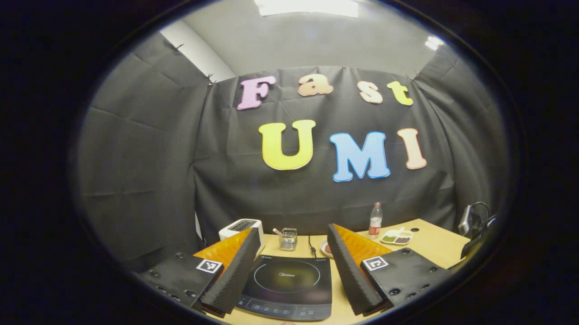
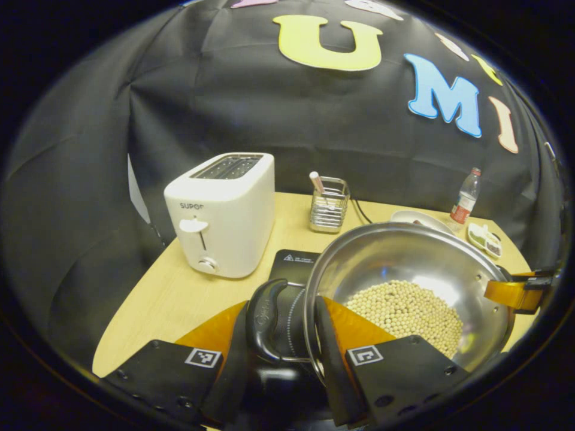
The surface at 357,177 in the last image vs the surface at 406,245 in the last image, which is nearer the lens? The nearer one is the surface at 406,245 in the last image.
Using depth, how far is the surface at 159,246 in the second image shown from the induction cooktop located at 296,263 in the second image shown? About 742 mm.
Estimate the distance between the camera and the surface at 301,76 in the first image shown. Maybe 1018 mm.
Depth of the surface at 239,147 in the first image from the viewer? That's 901 mm.
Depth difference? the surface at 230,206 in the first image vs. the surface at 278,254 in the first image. 284 mm behind.
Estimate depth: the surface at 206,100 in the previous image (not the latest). 1069 mm.
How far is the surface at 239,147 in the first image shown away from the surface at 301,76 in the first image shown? ~865 mm
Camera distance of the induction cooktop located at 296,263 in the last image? 266 mm.
